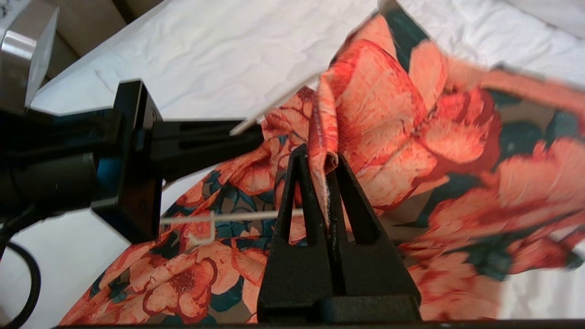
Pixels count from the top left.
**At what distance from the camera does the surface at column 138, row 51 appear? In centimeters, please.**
57cm

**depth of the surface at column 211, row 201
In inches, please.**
18in

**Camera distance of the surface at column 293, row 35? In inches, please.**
24in

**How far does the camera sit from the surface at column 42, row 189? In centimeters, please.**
17cm

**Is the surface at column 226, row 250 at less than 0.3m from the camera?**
No

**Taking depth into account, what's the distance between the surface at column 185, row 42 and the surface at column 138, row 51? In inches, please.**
4in

